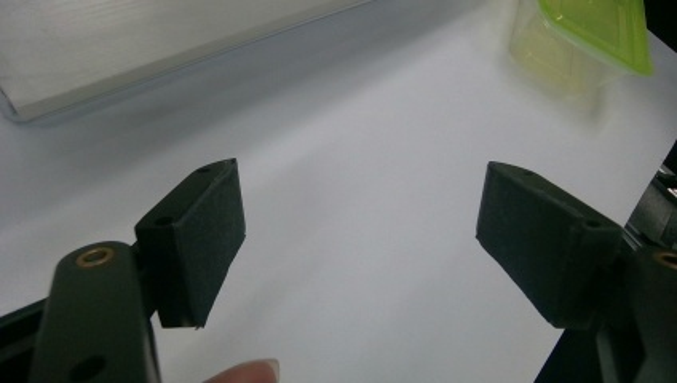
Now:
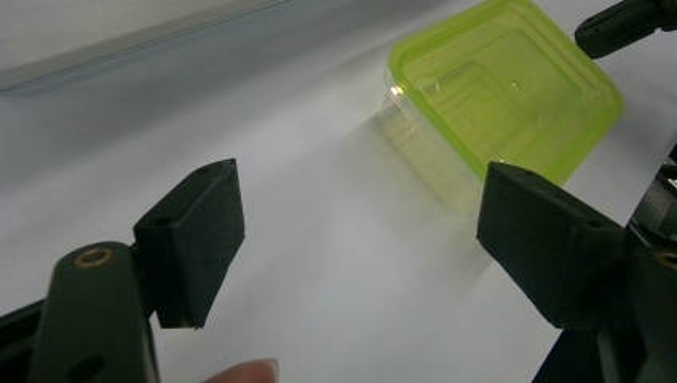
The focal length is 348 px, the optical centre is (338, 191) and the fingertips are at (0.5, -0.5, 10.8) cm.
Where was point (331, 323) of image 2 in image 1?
[331, 326]
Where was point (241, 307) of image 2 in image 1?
[247, 309]
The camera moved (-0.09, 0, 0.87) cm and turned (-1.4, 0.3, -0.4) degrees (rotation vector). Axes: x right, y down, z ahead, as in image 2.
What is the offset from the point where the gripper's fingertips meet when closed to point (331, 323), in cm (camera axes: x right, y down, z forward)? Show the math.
Same point in image 1: (331, 326)
Lens distortion: small
With the camera's turn undone = (331, 326) rotated by (1.4, -0.3, 0.4) degrees = (328, 316)
Parallax in y = 316 − 323 = -7 px, too small to triangulate
Depth by eye ≈ 16.4 cm
Right of the camera = (x − centre x) × depth / focal length = (331 − 338) × 16.4 / 348 = -0.3 cm
Down from the camera = (y − centre y) × depth / focal length = (323 − 191) × 16.4 / 348 = 6.2 cm
From the fingertips = (right, down, depth) − fingertips = (-0.3, 6.2, 16.4) − (0.5, -0.5, 10.8) = (-0.8, 6.7, 5.6) cm
Between the fingers? no
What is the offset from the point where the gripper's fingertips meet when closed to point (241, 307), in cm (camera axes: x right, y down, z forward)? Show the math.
Same point in image 1: (247, 309)
Lens distortion: small
With the camera's turn undone = (247, 309) rotated by (1.4, -0.3, 0.4) degrees = (245, 299)
Parallax in y = 299 − 307 = -8 px, too small to triangulate
Depth by eye ≈ 15.6 cm
Right of the camera = (x − centre x) × depth / focal length = (241 − 338) × 15.6 / 348 = -4.3 cm
Down from the camera = (y − centre y) × depth / focal length = (307 − 191) × 15.6 / 348 = 5.2 cm
From the fingertips = (right, down, depth) − fingertips = (-4.3, 5.2, 15.6) − (0.5, -0.5, 10.8) = (-4.8, 5.7, 4.8) cm
Between the fingers? no
